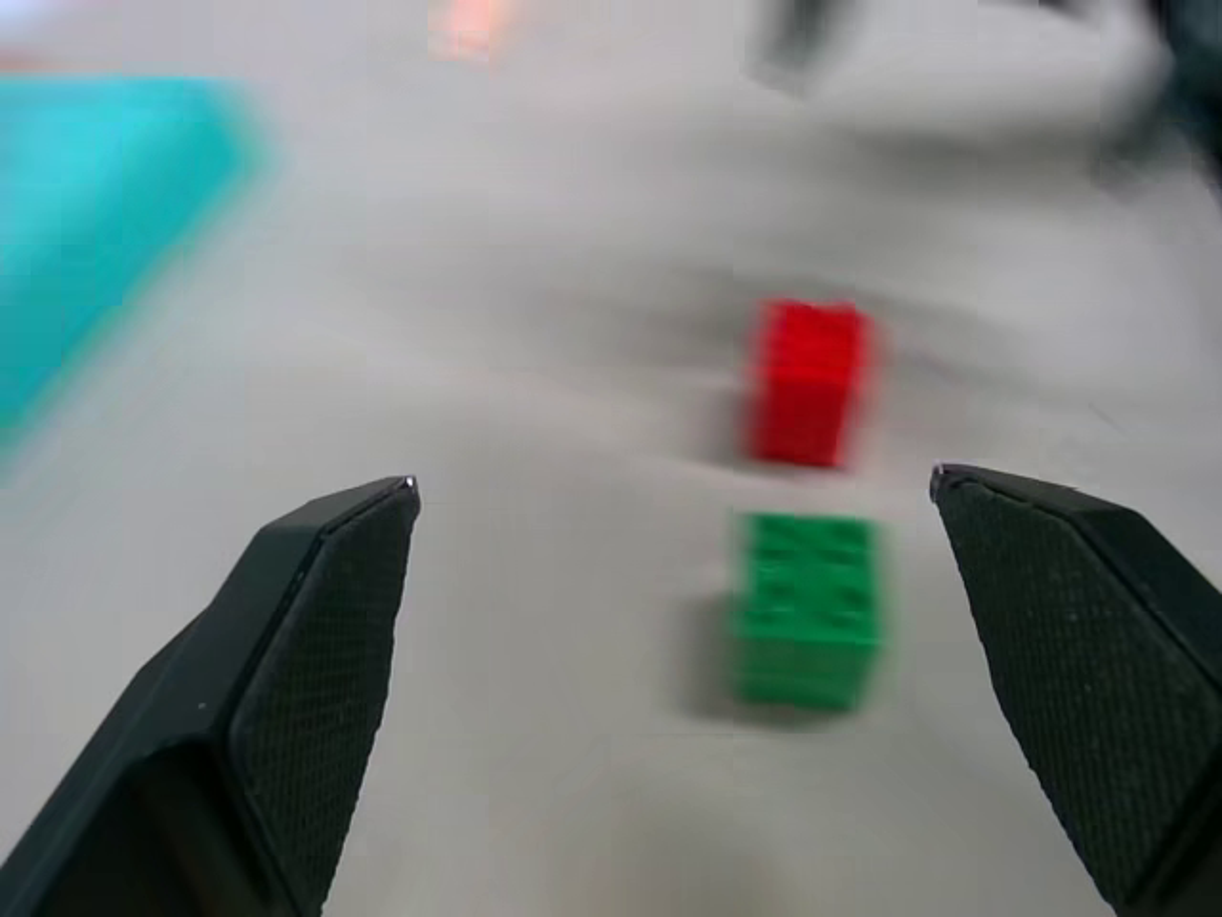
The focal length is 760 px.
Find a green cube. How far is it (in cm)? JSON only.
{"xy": [808, 608], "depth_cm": 15.4}
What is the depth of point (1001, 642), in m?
0.084
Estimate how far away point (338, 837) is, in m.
0.072
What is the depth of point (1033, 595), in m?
0.079
